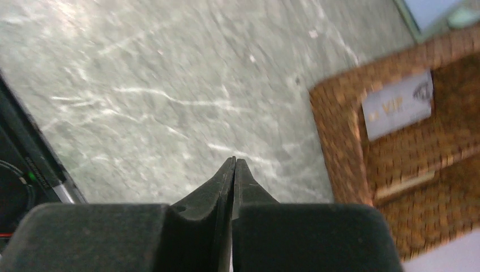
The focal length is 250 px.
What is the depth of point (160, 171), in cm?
25.7
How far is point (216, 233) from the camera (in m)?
0.067
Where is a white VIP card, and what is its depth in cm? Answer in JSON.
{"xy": [399, 105], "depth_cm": 28.2}
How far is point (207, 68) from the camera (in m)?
0.239
